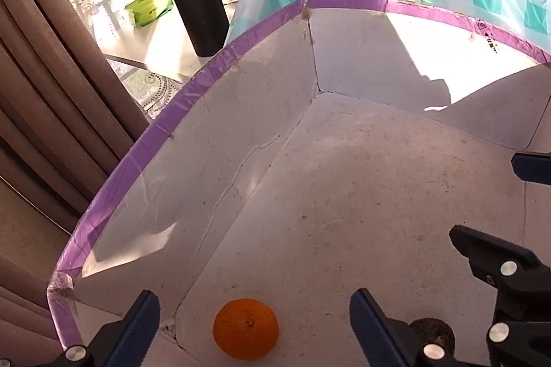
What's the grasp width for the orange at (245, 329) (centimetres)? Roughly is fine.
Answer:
4 cm.
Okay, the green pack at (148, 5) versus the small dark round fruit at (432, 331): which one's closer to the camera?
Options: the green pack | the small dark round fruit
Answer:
the small dark round fruit
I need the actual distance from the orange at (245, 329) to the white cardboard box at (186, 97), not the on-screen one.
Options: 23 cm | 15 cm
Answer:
15 cm
